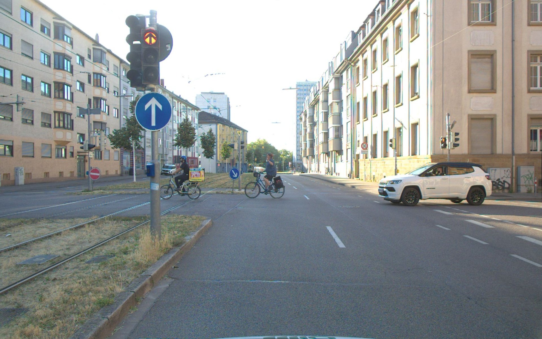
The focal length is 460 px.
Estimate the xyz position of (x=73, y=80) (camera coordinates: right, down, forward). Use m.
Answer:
(-21.66, -8.86, 48.91)

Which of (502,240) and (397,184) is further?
(397,184)

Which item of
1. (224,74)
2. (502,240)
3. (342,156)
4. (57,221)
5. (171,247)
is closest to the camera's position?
(171,247)

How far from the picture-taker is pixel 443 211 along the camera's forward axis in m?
15.3

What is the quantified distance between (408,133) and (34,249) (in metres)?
24.8

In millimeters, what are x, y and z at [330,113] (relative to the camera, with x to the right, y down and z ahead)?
(6842, -6321, 56688)

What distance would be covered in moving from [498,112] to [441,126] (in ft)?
10.7

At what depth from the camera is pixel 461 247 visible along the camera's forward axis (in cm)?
876

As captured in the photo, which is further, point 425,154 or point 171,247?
point 425,154

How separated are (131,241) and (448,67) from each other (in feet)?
71.6

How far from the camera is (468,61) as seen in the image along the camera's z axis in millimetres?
25268

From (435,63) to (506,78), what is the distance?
3.96 metres

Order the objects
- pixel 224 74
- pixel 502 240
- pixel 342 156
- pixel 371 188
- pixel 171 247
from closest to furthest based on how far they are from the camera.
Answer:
pixel 171 247, pixel 502 240, pixel 224 74, pixel 371 188, pixel 342 156

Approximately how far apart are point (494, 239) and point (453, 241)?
3.06ft

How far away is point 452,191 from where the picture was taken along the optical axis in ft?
58.1

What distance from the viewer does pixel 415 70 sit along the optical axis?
2861 centimetres

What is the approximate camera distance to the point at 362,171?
4206 cm

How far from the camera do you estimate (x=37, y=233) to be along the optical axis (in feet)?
32.7

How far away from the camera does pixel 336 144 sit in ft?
176

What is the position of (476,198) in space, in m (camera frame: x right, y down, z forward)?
(7.83, 1.19, 17.79)

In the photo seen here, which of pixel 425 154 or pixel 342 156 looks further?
pixel 342 156

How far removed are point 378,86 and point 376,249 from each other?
29744 millimetres

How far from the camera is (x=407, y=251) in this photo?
325 inches
